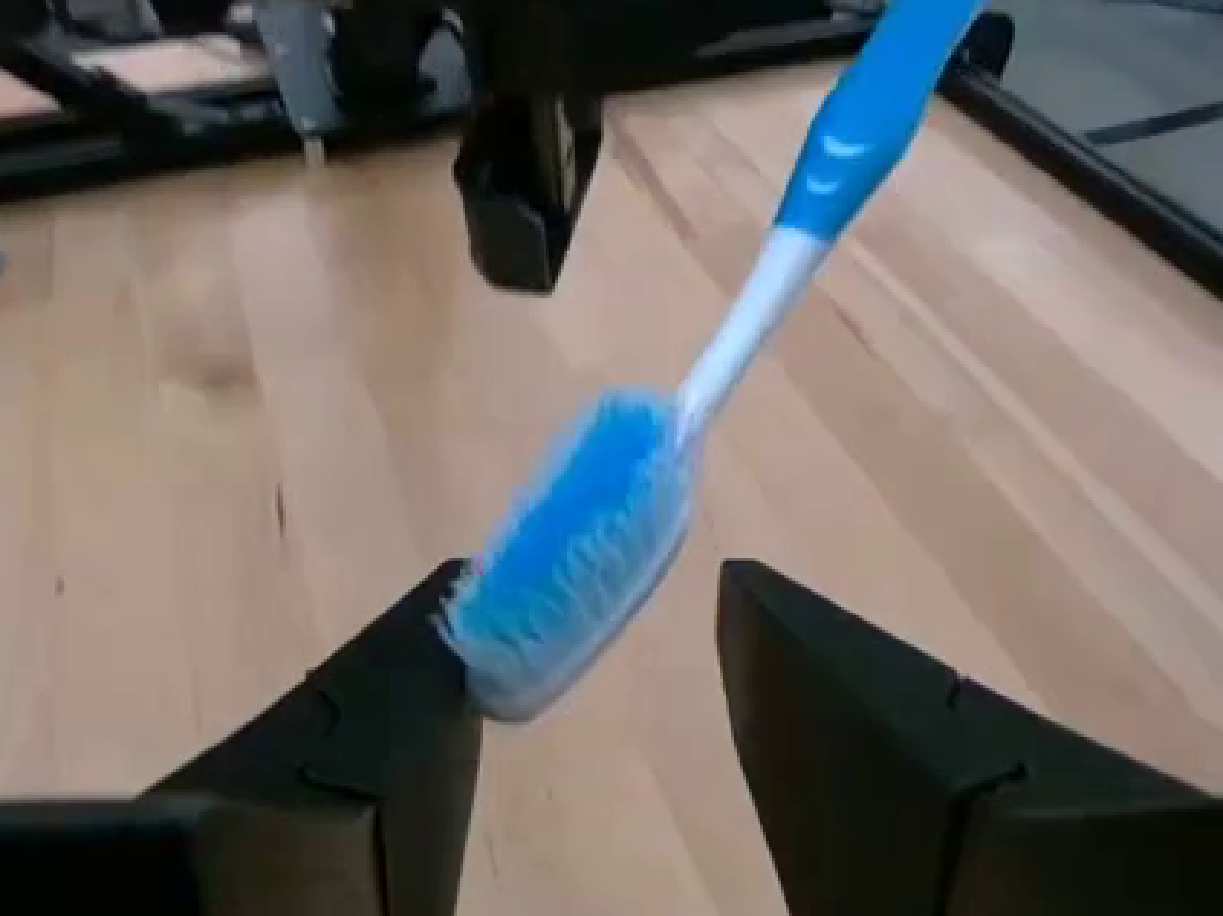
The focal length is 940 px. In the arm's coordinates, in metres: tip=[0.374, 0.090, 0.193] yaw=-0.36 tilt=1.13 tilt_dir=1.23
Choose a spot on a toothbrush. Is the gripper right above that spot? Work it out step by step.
Toothbrush: at (565, 576)
Where the gripper would land: (615, 599)
Gap right in the image: about -0.006 m
Gap up in the image: about -0.011 m, ignoring height (the point only appears above the landing spot because of the viewpoint)
Image right, in the arm's axes = (cos(yaw), sin(yaw)) = (cos(-0.36), sin(-0.36)) = (0.936, -0.352)
Image up, in the arm's axes = (-sin(yaw), cos(yaw)) = (0.352, 0.936)
Move = gap right * image right + gap up * image up = -0.006 * (0.936, -0.352) + (-0.011) * (0.352, 0.936) = (-0.009, -0.008) m
Goal = tip + move = (0.374, 0.090) + (-0.009, -0.008) = (0.365, 0.082) m
Distance to move = sqrt((-0.009)^2 + (-0.008)^2) = 0.012 m
Lined up (within 0.02 m)? 0.012 < 0.02, so yes
